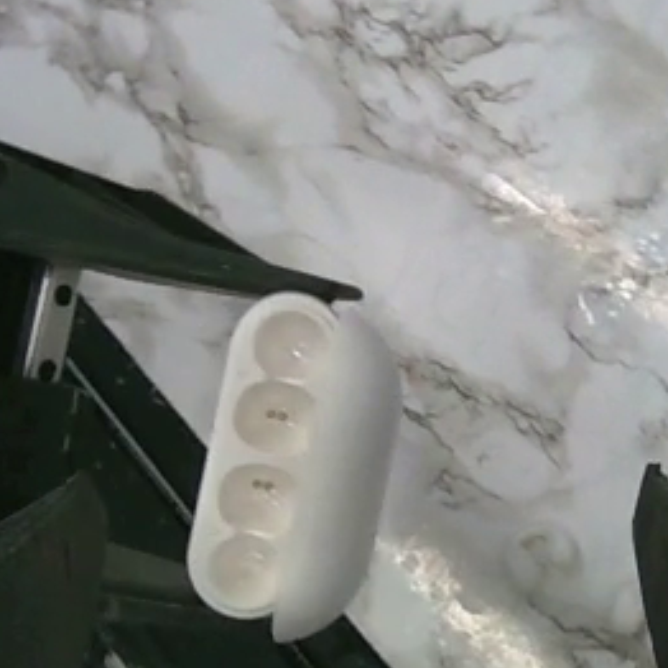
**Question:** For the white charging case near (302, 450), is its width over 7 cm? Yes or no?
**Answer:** No

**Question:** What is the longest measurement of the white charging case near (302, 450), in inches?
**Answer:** I'd put the white charging case near (302, 450) at 2.5 in.

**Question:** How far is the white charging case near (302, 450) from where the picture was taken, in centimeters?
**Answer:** I'd estimate 20.1 cm.

